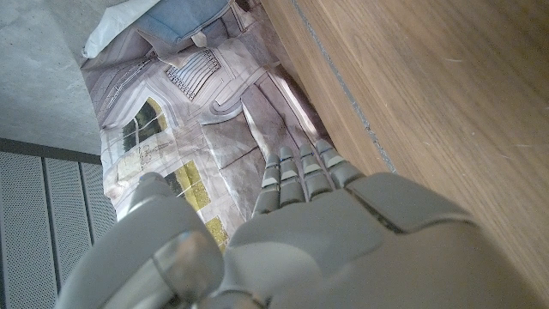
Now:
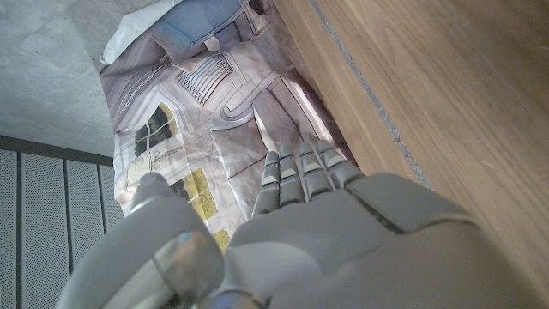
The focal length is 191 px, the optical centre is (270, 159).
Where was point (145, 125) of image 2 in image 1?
[133, 120]
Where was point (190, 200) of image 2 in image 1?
[183, 191]
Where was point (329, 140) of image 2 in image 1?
[314, 132]
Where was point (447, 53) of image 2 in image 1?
[396, 59]
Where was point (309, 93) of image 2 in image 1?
[294, 89]
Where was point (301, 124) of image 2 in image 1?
[287, 118]
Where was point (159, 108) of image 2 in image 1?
[147, 103]
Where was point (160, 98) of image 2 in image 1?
[148, 93]
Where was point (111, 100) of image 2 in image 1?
[95, 95]
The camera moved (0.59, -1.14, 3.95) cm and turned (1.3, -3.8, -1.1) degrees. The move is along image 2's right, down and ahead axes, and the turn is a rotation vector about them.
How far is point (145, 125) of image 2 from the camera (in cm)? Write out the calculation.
In image 1: (133, 120)
Lens distortion: small
Corrected for the turn = (133, 120) rotated by (-1.3, 3.8, 1.1) degrees = (153, 124)
Shift in x = 153 - 145 = 8 px, too small to triangulate
Depth: about 78.7 cm
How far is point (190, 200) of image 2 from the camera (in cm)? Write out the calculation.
In image 1: (183, 191)
Lens distortion: small
Corrected for the turn = (183, 191) rotated by (-1.3, 3.8, 1.1) degrees = (197, 193)
Shift in x = 197 - 190 = 7 px, too small to triangulate
Depth: about 57.3 cm
